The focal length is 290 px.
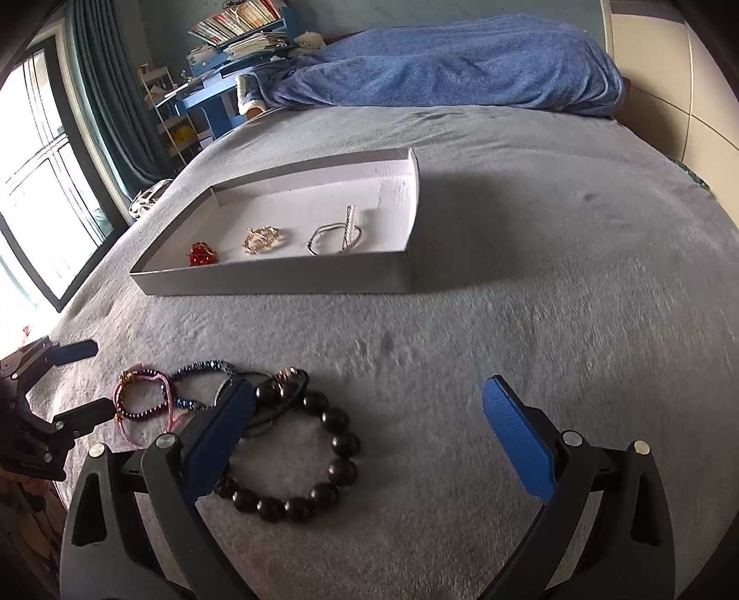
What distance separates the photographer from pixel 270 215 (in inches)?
12.04

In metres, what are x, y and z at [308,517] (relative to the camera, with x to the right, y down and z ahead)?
(-0.027, 0.099, 0.102)

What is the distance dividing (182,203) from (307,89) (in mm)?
688

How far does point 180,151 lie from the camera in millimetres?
1607

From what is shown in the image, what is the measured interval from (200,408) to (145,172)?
2.090m

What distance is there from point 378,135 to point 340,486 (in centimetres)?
52.7

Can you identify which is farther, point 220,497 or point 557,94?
point 557,94

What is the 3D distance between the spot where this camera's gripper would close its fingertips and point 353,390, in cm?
2.6

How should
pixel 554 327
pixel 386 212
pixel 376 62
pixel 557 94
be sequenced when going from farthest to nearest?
pixel 376 62, pixel 557 94, pixel 386 212, pixel 554 327

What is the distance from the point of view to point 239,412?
94mm

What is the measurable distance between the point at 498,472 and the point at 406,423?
53mm

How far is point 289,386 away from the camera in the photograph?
15.0 cm

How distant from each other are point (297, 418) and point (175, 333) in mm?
148

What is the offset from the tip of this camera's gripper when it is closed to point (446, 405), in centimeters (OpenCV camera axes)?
(4.0, 1.6, 0.6)

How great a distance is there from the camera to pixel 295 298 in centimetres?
20.7

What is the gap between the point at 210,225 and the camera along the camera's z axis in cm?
33.1

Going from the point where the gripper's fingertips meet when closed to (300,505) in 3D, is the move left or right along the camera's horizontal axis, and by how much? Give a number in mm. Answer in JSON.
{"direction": "left", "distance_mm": 31}

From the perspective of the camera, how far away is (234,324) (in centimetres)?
20.2

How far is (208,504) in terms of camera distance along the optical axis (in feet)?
0.360

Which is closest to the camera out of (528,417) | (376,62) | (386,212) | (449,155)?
(528,417)

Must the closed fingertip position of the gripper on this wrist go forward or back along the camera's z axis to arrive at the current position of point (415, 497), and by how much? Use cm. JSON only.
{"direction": "back", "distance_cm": 2.4}

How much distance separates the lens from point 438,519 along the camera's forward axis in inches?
3.76

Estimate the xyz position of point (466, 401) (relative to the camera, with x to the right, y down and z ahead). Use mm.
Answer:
(52, 51, 134)

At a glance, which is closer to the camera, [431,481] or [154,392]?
[431,481]

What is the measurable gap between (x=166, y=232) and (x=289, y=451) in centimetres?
30.7

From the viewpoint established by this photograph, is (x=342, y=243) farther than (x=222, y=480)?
Yes

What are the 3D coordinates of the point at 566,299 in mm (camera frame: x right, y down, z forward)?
(139, -3, 161)
